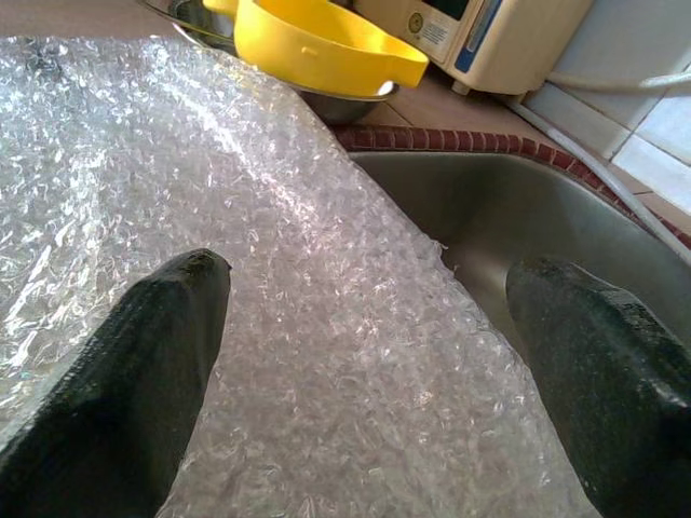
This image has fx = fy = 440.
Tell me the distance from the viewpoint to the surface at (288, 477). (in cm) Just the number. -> 8.9
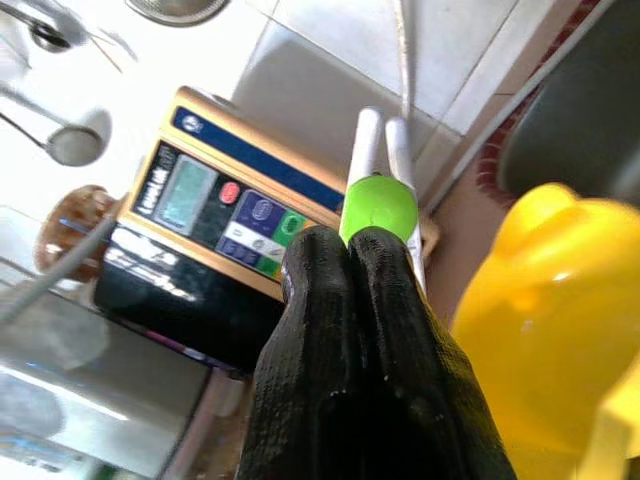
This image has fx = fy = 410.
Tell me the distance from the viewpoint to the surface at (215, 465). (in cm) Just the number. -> 34.4
